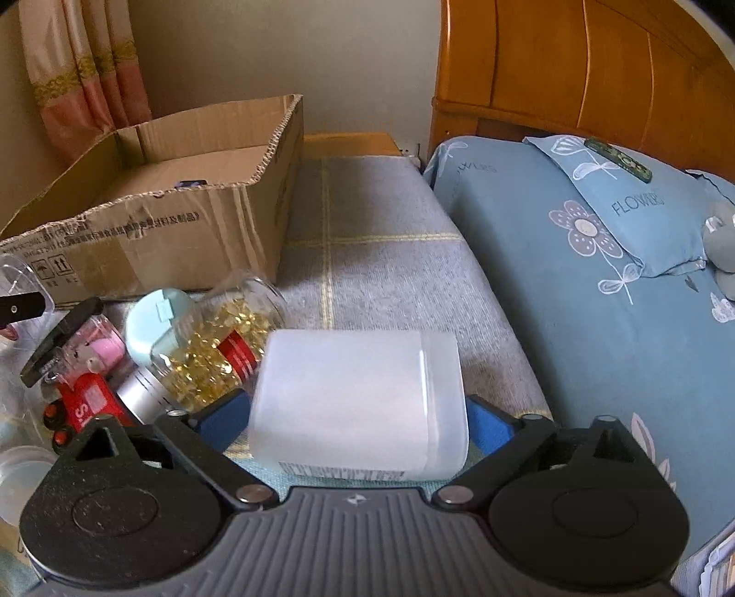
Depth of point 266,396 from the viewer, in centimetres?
Looks like 11.3 centimetres.

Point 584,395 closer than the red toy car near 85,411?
No

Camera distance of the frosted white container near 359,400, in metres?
The camera is 0.110 metres from the frosted white container near 359,400.

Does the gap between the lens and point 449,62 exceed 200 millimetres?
Yes

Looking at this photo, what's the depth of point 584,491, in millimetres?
Somewhere near 49 millimetres.

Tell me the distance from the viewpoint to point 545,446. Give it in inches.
2.8 inches or so.

